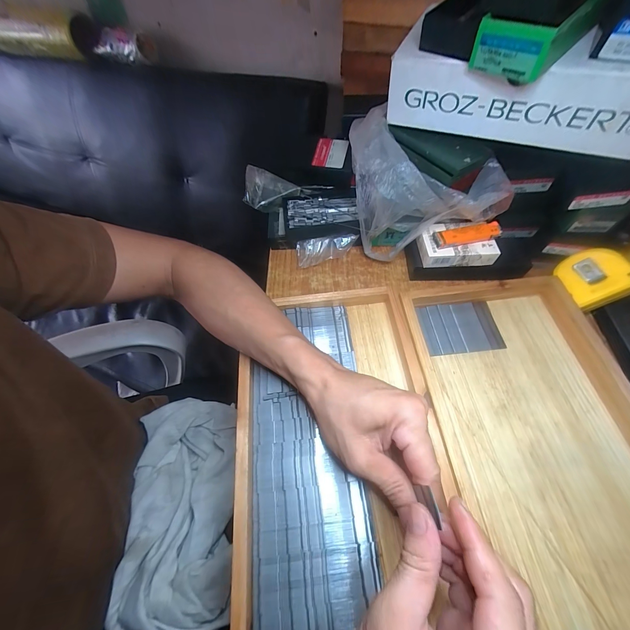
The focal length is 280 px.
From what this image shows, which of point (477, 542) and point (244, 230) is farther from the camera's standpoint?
point (244, 230)

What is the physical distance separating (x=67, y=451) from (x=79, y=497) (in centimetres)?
4.5

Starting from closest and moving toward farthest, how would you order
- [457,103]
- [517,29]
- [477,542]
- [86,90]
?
1. [477,542]
2. [517,29]
3. [457,103]
4. [86,90]

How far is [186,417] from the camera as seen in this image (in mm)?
417

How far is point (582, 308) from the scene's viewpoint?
1.116ft

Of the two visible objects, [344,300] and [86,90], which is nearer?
[344,300]

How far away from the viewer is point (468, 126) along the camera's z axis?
12.23 inches

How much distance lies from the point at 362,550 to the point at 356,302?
256 millimetres

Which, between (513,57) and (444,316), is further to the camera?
(444,316)

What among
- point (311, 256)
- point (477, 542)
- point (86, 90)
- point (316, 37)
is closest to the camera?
point (477, 542)

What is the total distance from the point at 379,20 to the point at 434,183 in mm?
270

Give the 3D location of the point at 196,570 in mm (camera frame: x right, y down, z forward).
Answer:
(-131, 281, 310)

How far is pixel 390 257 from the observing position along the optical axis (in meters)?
0.40

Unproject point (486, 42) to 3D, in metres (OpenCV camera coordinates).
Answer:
(0.148, -0.234, 0.242)

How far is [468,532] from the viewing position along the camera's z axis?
0.527ft

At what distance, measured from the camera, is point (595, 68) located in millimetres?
234

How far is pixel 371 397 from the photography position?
218mm

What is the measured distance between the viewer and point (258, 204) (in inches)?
16.08

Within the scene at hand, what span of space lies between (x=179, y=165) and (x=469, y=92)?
0.83 metres

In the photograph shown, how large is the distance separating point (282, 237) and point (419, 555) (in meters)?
0.37

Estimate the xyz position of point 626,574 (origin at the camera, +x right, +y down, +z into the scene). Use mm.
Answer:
(259, 215, 234)

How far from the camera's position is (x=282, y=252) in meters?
0.43

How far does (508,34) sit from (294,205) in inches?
10.50
